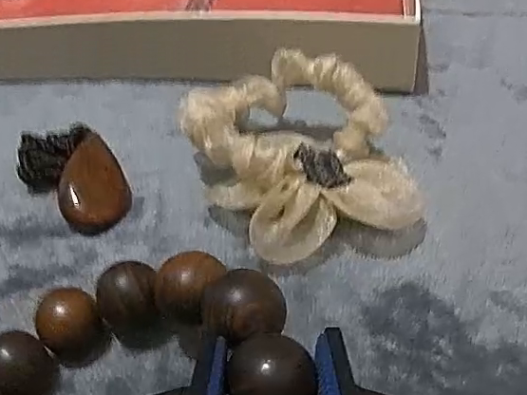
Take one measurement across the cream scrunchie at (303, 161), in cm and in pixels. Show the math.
True span ≈ 6.4 cm
Opposite edges: (207, 193), (388, 120)
Span in pixels = √((388 − 207)² + (193 − 120)²) = 195 px
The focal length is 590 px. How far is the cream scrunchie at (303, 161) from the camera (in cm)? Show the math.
Distance = focal length × true span ÷ span in pixels = 590 × 6.4 ÷ 195 = 19.4 cm
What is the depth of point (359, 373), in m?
0.150
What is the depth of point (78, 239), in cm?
19.0
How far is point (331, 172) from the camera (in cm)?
18.4
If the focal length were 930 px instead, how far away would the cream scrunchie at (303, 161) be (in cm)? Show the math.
Distance = focal length × true span ÷ span in pixels = 930 × 6.4 ÷ 195 = 30.5 cm
